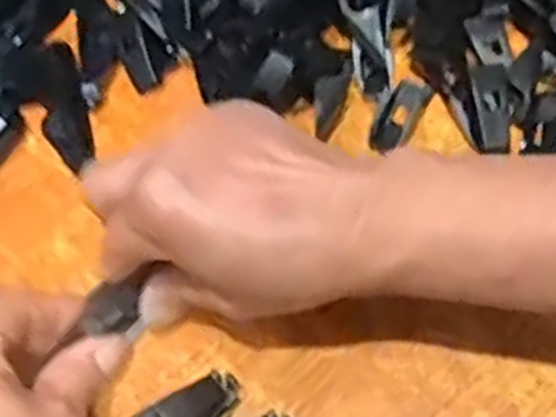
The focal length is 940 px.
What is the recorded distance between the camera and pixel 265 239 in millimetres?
339

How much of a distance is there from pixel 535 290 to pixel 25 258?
0.810 feet

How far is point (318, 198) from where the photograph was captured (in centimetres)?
33.7

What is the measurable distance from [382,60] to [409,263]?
0.510 ft

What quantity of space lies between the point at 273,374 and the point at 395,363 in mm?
51

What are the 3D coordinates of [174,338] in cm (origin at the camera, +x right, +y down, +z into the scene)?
(-4.4, 5.7, 41.4)

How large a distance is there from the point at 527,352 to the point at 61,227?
22.3cm

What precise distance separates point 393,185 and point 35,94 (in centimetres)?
23.7

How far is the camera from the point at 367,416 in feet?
1.244

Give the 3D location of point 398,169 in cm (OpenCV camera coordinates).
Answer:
(4.3, -1.4, 33.5)

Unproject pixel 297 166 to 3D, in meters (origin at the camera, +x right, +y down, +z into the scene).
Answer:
(0.007, -0.015, 0.343)

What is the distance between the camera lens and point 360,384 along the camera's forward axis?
38.6 cm

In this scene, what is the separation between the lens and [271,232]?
1.111ft

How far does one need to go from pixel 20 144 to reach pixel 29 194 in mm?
29

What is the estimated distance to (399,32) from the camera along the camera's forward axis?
462 mm

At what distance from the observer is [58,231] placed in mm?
456

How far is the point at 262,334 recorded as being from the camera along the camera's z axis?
15.93 inches

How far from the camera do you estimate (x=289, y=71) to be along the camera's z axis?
1.465 feet
